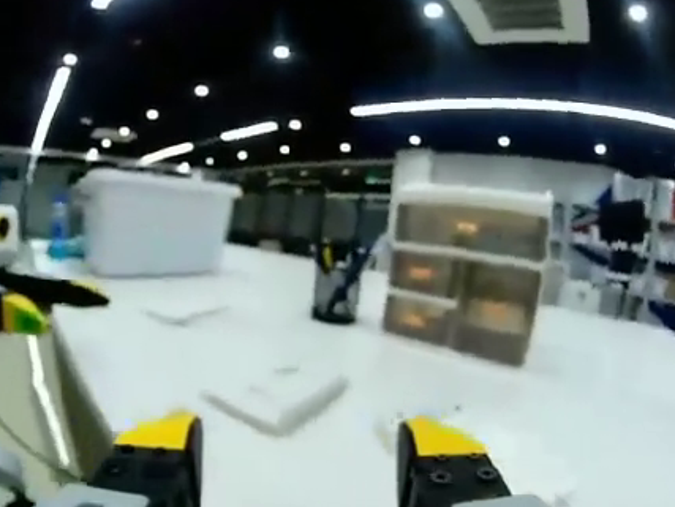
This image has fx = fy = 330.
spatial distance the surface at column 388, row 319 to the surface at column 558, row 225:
4.9 m
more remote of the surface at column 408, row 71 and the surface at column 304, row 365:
the surface at column 408, row 71
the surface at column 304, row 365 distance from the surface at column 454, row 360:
0.2 m
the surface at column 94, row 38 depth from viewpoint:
2.3 m
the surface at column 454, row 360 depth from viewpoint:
0.4 m
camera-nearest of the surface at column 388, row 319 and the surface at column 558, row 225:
the surface at column 388, row 319
